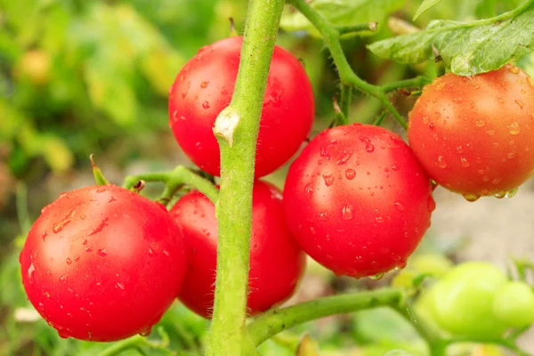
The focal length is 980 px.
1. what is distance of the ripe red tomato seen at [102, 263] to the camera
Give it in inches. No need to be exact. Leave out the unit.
10
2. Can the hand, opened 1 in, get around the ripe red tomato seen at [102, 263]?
No.
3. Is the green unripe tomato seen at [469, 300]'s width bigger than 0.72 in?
Yes.
